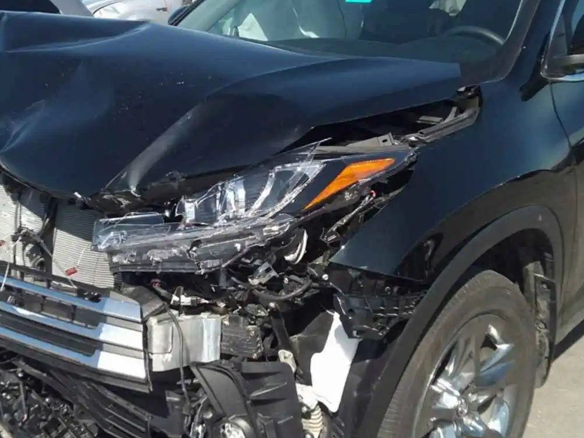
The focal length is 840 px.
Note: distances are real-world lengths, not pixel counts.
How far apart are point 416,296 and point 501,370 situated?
0.75 metres

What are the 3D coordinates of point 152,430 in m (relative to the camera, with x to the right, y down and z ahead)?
(-0.37, 0.56, 2.23)

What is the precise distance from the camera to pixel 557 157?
288 centimetres

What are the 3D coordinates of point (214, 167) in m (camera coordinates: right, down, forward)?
(-0.21, -0.14, 2.23)

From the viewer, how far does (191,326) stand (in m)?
2.13

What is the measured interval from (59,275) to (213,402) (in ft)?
2.19

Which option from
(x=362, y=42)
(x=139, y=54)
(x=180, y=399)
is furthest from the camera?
(x=362, y=42)

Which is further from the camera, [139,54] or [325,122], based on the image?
[139,54]

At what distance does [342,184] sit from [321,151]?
139 millimetres

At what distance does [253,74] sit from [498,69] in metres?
0.88

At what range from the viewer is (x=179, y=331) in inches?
83.2

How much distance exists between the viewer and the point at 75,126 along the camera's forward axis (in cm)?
250

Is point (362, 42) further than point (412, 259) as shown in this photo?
Yes

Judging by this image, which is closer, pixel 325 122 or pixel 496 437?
pixel 325 122

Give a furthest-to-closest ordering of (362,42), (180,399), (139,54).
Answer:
(362,42) > (139,54) > (180,399)

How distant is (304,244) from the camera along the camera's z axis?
2166 mm

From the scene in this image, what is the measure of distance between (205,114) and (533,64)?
123 cm

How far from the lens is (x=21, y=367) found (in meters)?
2.45

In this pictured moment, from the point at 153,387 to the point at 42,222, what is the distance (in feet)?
2.41

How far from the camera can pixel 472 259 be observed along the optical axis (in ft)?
8.15

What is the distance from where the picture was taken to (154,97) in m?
2.49

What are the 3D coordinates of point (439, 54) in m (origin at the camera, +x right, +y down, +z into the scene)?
(0.53, -0.60, 3.07)

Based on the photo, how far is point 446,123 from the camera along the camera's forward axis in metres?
2.56
